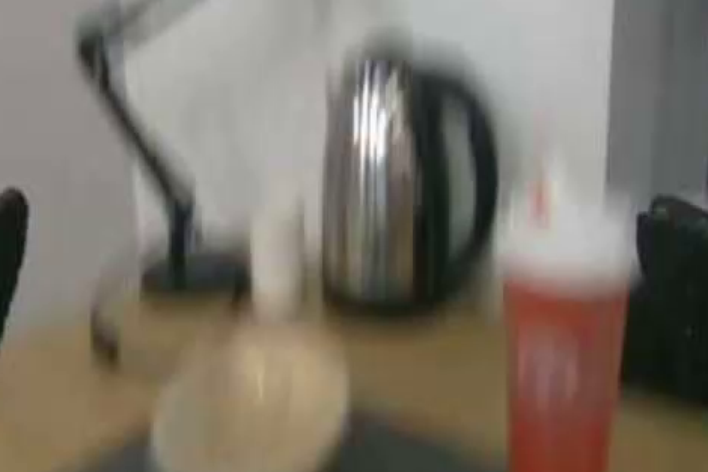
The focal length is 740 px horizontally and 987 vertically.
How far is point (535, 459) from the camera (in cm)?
47.7
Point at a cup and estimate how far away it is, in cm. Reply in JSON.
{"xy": [567, 252], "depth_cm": 44.0}
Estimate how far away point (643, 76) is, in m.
0.791
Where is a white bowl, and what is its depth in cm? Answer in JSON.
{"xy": [250, 422], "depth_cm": 63.0}
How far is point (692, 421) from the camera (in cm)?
64.8
